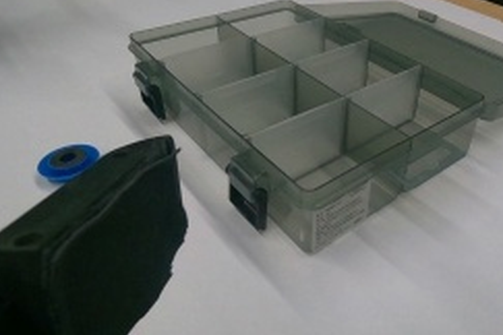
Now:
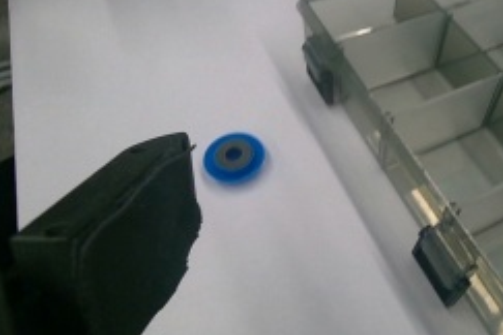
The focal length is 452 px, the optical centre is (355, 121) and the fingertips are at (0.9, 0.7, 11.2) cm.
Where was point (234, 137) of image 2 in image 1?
[69, 147]
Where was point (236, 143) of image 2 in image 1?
[70, 150]
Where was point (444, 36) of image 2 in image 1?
[254, 57]
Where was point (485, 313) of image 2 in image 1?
[287, 222]
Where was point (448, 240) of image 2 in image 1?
[242, 165]
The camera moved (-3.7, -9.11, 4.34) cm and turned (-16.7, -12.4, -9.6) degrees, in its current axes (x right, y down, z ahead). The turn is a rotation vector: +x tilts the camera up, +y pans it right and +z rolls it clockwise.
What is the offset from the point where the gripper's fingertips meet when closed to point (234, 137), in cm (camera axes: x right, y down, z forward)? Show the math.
Same point in image 1: (69, 147)
Lens distortion: small
With the camera's turn undone = (69, 147) rotated by (16.7, 12.4, 9.6) degrees = (194, -20)
Shift in y = -20 - 137 = -157 px
Pixels from centre = -20 - 121 = -141 px
Depth = (focal length * move down - pixels from centre * move ahead) / shift = (452 * (-9.11) - (-141) * 4.34) / (-157) = (-4117.72 - (-611.94)) / (-157) = -3505.78 / (-157) = 22.3 cm
Right of the camera = (x - centre x) * depth / focal length = (234 - 355) * 22.3 / 452 = -6.0 cm
Down from the camera = (y - centre y) * depth / focal length = (137 - 121) * 22.3 / 452 = 0.8 cm
Offset = (right, down, depth) - fingertips = (-6.0, 0.8, 22.3) - (0.9, 0.7, 11.2) = (-6.9, 0.1, 11.1) cm
Between the fingers? no
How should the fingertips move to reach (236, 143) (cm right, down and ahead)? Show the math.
Same point in image 1: (70, 150)
Lens distortion: small
With the camera's turn undone = (70, 150) rotated by (16.7, 12.4, 9.6) degrees = (194, -17)
Shift in y = -17 - 143 = -160 px
Pixels from centre = -17 - 121 = -138 px
Depth = (focal length * move down - pixels from centre * move ahead) / shift = (452 * (-9.11) - (-138) * 4.34) / (-160) = (-4117.72 - (-598.92)) / (-160) = -3518.8 / (-160) = 22.0 cm
Right of the camera = (x - centre x) * depth / focal length = (236 - 355) * 22.0 / 452 = -5.8 cm
Down from the camera = (y - centre y) * depth / focal length = (143 - 121) * 22.0 / 452 = 1.1 cm
Offset = (right, down, depth) - fingertips = (-5.8, 1.1, 22.0) - (0.9, 0.7, 11.2) = (-6.7, 0.4, 10.8) cm
Between the fingers? no
